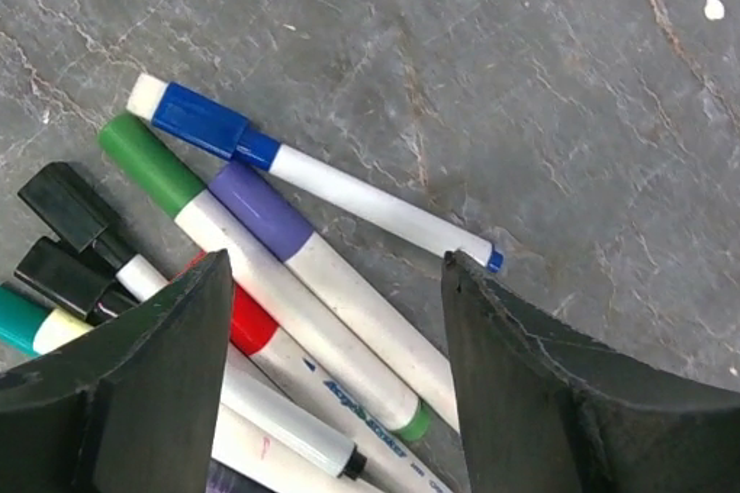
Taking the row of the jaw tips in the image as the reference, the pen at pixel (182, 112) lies above it.
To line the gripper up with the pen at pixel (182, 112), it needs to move 4.1 cm to the left.
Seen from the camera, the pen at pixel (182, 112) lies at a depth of 16.6 cm.
